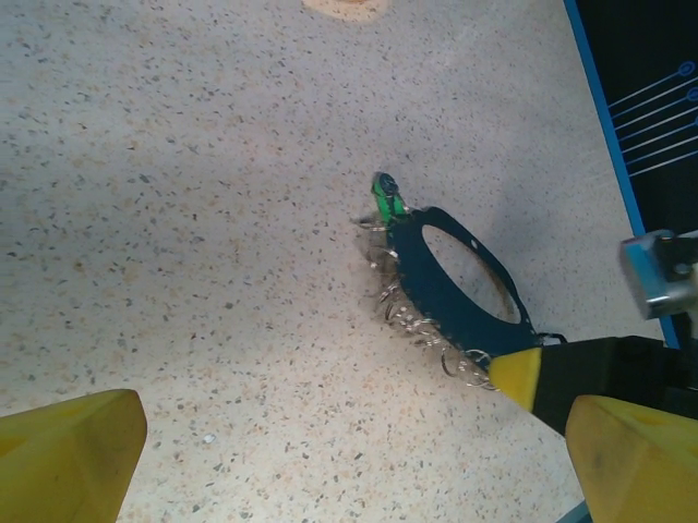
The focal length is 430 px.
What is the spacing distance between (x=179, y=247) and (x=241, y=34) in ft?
0.48

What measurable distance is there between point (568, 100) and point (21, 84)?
1.821 ft

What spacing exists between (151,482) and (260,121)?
0.19m

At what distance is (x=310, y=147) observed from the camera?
0.27 m

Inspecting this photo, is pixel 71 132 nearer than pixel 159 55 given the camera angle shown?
Yes

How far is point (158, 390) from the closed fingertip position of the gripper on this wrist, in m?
0.13

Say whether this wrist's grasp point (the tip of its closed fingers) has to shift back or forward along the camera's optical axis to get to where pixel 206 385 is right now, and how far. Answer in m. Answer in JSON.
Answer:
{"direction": "forward", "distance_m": 0.106}

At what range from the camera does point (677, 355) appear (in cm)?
19.3

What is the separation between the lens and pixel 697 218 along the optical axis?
1.786ft

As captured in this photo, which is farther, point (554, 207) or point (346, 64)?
point (554, 207)

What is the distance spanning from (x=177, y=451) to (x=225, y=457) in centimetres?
2.2

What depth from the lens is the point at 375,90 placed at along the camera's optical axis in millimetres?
320

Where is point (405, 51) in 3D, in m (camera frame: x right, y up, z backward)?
(0.047, 0.175, -0.353)

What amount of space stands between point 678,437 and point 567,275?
1.258 feet

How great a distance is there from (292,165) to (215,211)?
61 millimetres

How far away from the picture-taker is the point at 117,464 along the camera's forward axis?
0.277 feet

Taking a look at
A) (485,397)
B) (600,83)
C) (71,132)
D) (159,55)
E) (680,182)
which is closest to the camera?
(71,132)

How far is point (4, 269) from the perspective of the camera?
16.6 centimetres

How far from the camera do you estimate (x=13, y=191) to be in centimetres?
17.4

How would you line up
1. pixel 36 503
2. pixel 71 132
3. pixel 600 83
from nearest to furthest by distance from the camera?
pixel 36 503 < pixel 71 132 < pixel 600 83

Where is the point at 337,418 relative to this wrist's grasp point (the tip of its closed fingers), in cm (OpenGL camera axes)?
(-0.8, -5.3, -14.0)

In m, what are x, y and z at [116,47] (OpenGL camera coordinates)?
(-0.118, 0.108, -0.213)

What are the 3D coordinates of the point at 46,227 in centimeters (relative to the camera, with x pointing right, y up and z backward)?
(-12.8, 1.4, -17.7)

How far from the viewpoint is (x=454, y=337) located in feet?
0.88

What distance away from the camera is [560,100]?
0.51 m

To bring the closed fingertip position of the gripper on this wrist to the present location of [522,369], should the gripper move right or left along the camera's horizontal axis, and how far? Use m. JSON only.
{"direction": "right", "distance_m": 0.095}

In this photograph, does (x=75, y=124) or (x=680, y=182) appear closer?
(x=75, y=124)
